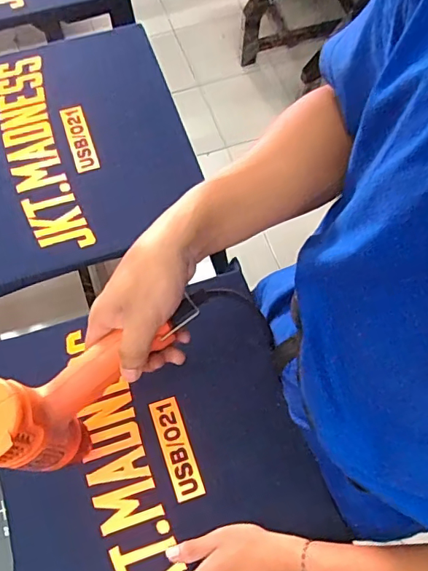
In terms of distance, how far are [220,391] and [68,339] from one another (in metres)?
0.21

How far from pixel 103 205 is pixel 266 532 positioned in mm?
483

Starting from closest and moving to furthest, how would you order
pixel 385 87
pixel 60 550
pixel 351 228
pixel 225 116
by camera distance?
pixel 385 87 < pixel 351 228 < pixel 60 550 < pixel 225 116

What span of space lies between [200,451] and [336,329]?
10.31 inches

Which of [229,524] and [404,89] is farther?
[229,524]

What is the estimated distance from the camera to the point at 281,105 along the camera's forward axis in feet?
7.04

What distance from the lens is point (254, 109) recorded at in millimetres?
2098

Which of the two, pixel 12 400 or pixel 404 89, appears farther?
pixel 12 400

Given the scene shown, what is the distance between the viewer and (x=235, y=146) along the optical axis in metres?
1.96

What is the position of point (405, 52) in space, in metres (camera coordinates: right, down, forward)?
(0.115, -0.139, 0.307)

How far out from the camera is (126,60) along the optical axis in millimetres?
834

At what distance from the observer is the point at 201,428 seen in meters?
0.58

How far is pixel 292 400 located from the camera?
0.53 m

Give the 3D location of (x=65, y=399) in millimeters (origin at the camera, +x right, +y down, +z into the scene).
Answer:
(-121, 93, 383)

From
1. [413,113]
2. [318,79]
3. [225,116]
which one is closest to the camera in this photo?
[413,113]

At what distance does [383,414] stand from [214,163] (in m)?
1.60

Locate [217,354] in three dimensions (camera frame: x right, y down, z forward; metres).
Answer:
(0.004, 0.087, 0.599)

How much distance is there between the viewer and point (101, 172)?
2.418ft

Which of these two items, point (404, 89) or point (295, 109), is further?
point (295, 109)

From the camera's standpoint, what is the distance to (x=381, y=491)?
39.4cm

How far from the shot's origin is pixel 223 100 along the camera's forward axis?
2048 millimetres

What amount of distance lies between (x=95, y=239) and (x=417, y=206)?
1.585ft

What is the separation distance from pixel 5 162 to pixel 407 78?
60.8cm
